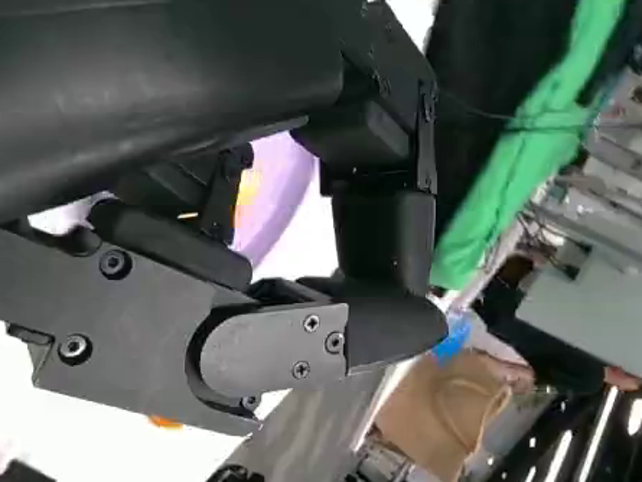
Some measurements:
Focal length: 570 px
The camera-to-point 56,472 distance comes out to 0.41 m.
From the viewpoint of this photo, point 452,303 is 1.32 m away.
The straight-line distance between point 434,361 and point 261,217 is 1.13 m.
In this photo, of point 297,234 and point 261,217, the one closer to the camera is point 261,217.
